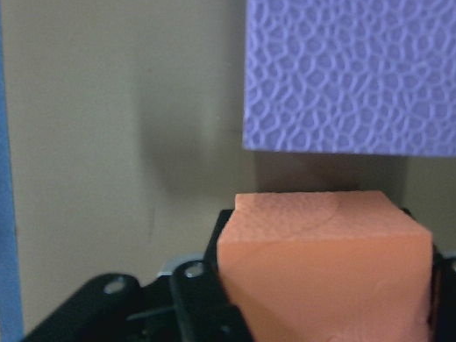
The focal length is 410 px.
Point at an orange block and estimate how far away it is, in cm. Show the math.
Position in the image: (318, 267)
Endpoints: (219, 266), (431, 266)
Apparent size = 431 - 219 = 212 px
Physical size: about 5.9 cm
Depth = focal length * physical size / apparent size = 410 * 5.9 / 212 = 11.4 cm
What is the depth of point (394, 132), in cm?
10.3
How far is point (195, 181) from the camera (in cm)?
16.9
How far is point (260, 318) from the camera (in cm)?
11.3
